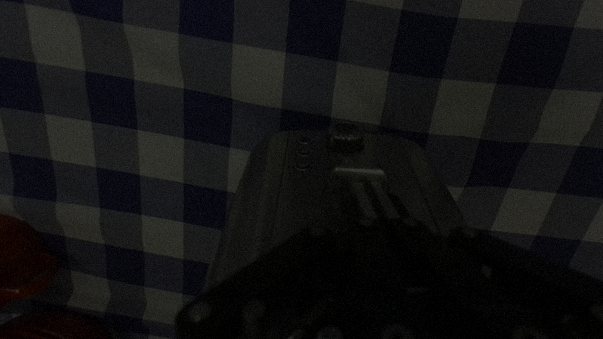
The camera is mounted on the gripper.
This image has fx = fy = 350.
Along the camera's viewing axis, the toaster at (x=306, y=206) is 16.9 cm out.
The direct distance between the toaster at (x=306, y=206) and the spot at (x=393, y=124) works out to 14.6 cm.
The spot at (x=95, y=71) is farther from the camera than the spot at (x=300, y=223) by 12.1 cm.
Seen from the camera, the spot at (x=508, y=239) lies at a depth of 32.2 cm.
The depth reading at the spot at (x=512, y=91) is 26.7 cm.
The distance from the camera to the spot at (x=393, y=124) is 28.3 cm.
